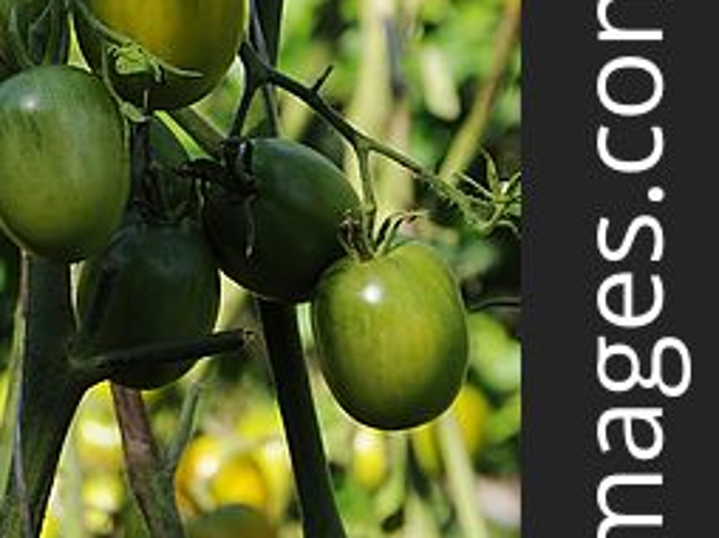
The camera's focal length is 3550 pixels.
The unripe tomato @ (55, 162) sits thirty-eight inches from the camera.
